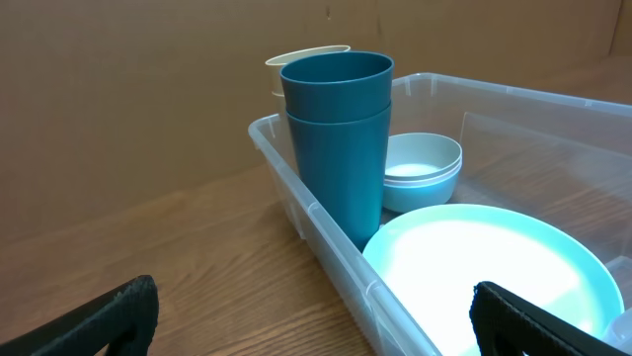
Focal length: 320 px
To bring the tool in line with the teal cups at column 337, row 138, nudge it right.
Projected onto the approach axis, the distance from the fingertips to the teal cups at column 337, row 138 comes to 16 cm.
